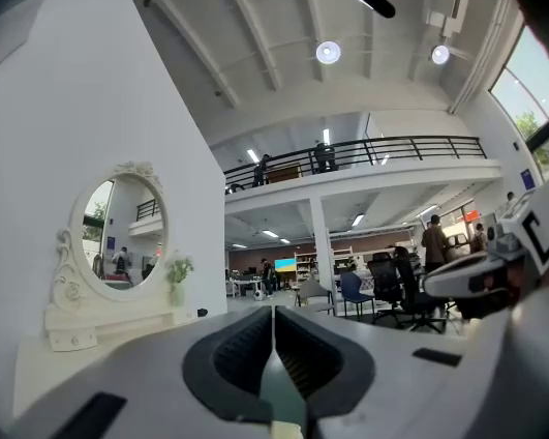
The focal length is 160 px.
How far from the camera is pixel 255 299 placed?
591.9 centimetres

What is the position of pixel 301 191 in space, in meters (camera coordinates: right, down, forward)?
(0.587, -0.624, 3.349)

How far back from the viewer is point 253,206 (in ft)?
12.073

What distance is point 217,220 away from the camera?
4.614ft

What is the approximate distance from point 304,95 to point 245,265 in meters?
7.035

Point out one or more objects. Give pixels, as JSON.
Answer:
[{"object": "mirror", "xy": [122, 236]}]

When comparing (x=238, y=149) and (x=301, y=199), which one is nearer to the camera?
(x=301, y=199)

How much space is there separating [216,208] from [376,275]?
2617 millimetres

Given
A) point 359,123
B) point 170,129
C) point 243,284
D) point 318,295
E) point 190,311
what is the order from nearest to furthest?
point 190,311
point 170,129
point 318,295
point 359,123
point 243,284

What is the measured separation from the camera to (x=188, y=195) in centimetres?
106.0

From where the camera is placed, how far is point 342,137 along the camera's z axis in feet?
15.745

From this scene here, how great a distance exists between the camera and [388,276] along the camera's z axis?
6.944 ft

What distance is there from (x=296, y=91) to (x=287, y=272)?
7.006 m

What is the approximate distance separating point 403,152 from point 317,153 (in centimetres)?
216.3

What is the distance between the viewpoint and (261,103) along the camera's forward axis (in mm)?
4378

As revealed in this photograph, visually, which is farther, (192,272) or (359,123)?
(359,123)

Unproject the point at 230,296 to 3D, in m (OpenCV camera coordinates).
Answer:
(-1.912, 3.320, 6.090)

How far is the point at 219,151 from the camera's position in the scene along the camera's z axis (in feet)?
16.981
